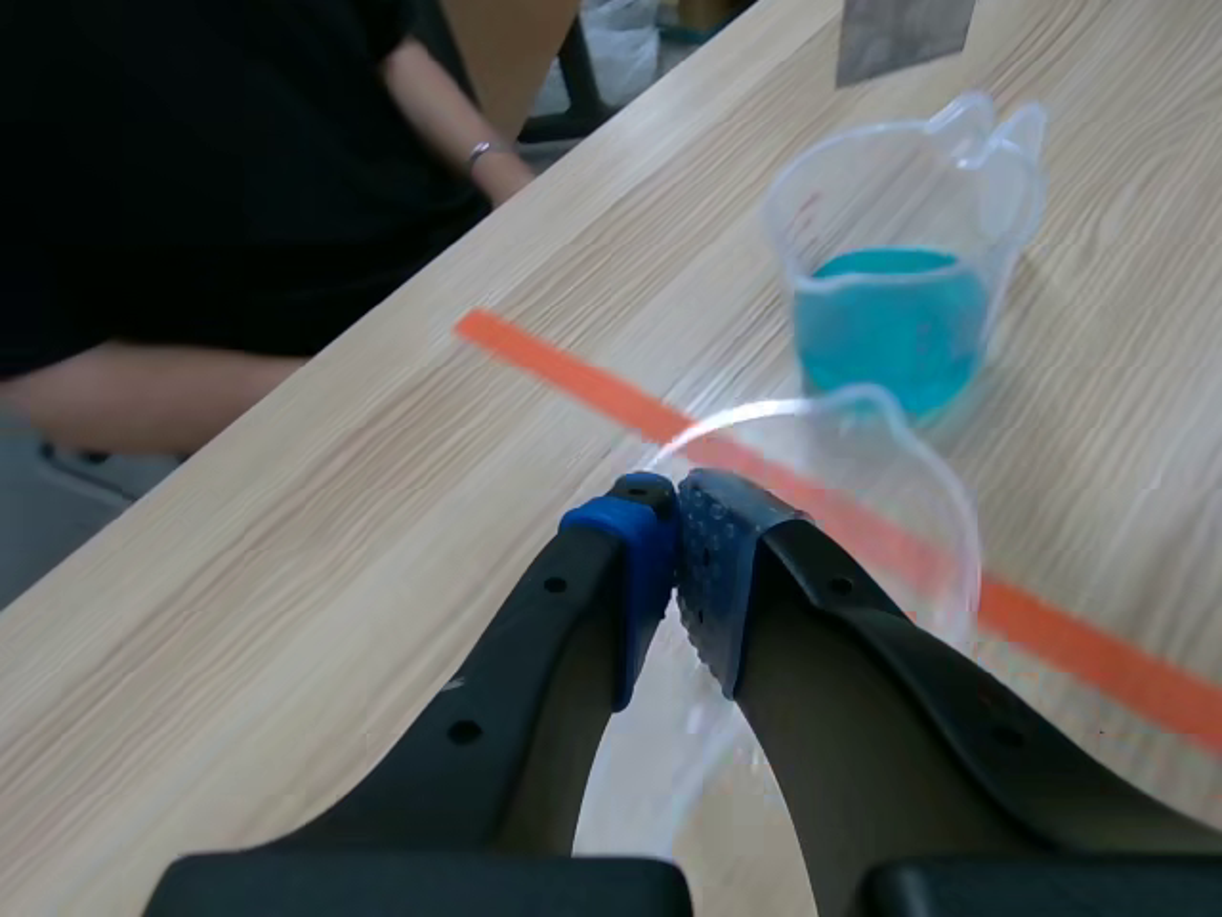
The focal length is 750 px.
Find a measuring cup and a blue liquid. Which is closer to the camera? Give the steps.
Measuring cup: at (902, 224), depth ~ 32.5 cm
Blue liquid: at (909, 339), depth ~ 27.5 cm
Comparison: 27.5 < 32.5
Closer to the camera: blue liquid
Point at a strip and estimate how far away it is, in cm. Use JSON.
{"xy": [1156, 688], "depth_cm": 23.4}
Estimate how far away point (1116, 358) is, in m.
0.311
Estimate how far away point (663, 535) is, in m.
0.116
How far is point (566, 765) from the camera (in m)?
0.082
